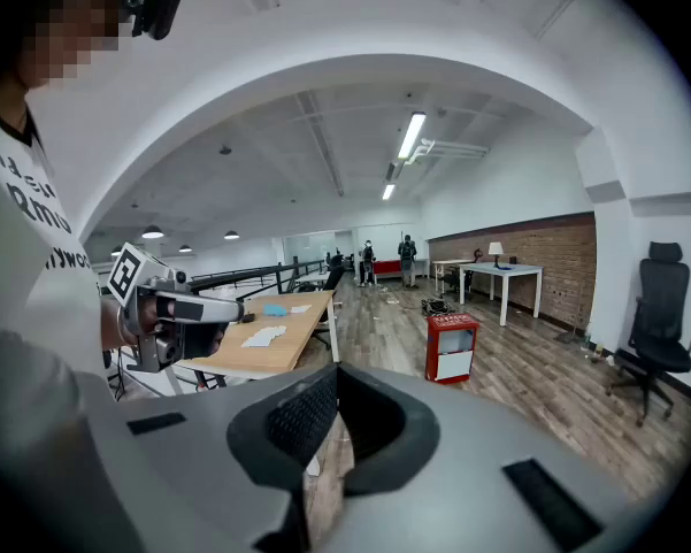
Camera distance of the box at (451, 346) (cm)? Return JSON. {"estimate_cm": 126.3}
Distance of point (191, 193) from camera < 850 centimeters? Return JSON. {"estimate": true}
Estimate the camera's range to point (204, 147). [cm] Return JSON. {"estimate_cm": 231.7}
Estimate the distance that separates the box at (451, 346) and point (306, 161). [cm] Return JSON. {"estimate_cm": 448.8}
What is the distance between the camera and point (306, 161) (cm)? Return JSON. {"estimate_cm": 366.1}
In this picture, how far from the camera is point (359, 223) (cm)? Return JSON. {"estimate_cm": 605.5}
